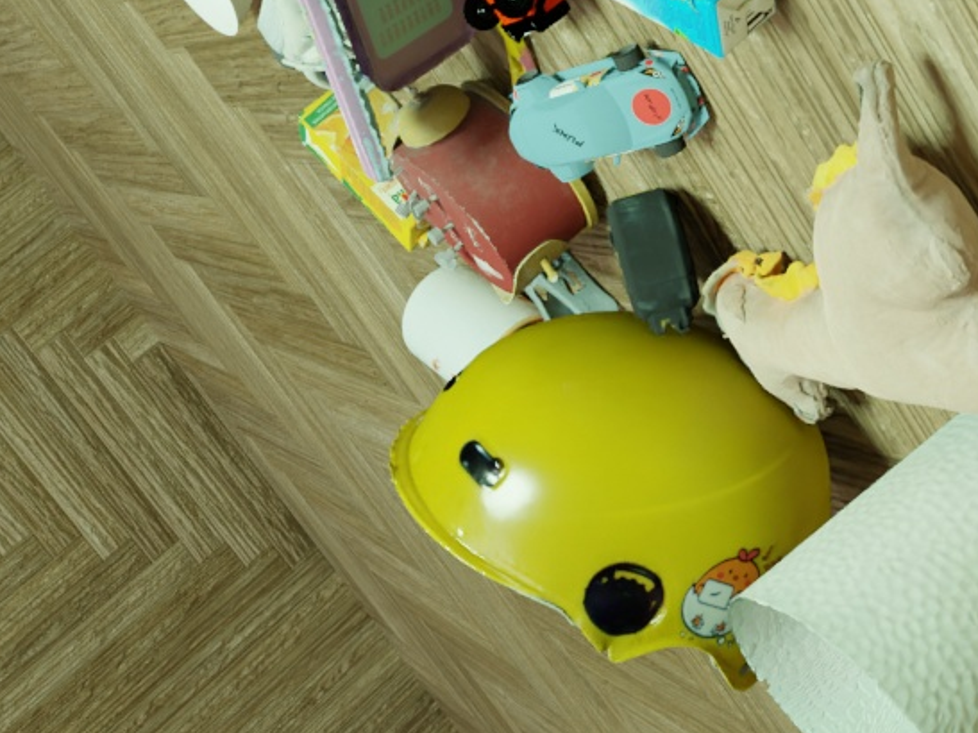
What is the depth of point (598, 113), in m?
0.792
